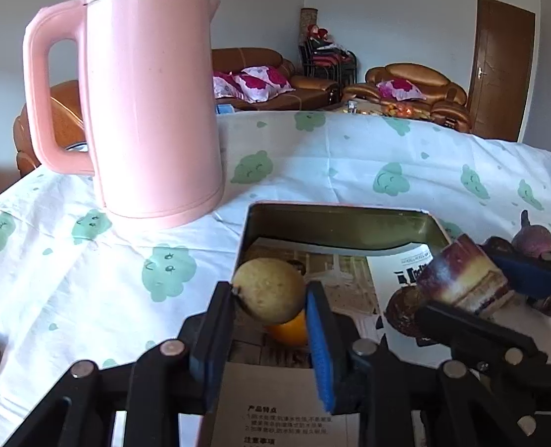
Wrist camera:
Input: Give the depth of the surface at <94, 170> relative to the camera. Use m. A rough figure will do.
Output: 0.25 m.
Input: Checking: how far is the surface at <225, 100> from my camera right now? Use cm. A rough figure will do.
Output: 209 cm.
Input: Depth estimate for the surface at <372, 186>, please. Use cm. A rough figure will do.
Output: 36 cm.
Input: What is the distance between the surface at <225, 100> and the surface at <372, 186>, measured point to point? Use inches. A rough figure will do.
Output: 79 in.
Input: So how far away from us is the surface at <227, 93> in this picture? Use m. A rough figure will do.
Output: 2.23 m.
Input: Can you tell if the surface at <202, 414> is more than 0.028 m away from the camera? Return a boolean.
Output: True
